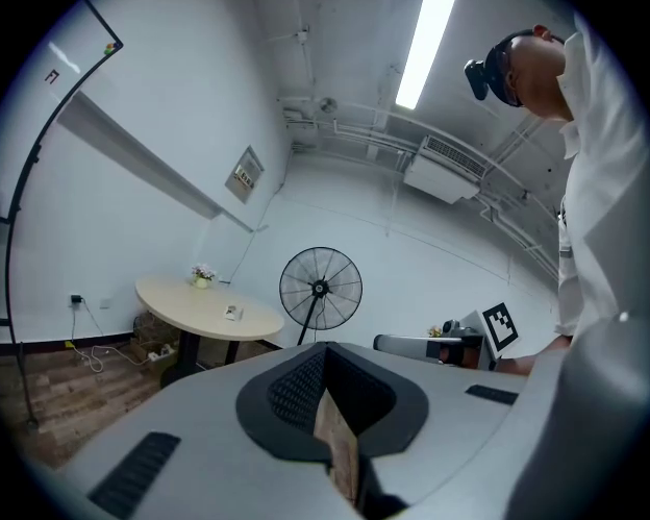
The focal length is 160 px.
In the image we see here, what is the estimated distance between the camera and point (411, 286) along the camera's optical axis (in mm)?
2043

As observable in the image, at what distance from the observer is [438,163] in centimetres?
161.4

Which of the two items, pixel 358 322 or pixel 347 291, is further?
pixel 358 322

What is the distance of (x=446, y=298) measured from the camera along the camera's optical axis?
1980 mm

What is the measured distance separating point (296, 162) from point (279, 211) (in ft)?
3.138

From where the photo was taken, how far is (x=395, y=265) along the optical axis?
210.2cm

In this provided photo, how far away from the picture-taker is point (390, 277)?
2077mm

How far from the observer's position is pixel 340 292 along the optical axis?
1.459 metres

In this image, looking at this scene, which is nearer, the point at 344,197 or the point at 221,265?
the point at 221,265

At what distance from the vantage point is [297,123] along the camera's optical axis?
1.875m

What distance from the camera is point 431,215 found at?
219.8 centimetres

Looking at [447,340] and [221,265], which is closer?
[447,340]

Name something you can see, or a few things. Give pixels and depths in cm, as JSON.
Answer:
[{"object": "flower pot", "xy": [202, 274], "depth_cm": 100.1}, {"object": "round table", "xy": [189, 315], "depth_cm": 55.5}]

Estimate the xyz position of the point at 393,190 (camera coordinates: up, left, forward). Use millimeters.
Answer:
(1105, -1071, 2273)

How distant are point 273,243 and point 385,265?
5.315 feet

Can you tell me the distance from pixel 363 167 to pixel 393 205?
0.824 metres

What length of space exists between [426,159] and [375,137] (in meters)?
0.772

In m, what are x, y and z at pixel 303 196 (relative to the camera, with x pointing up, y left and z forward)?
(0.981, 0.328, 2.334)
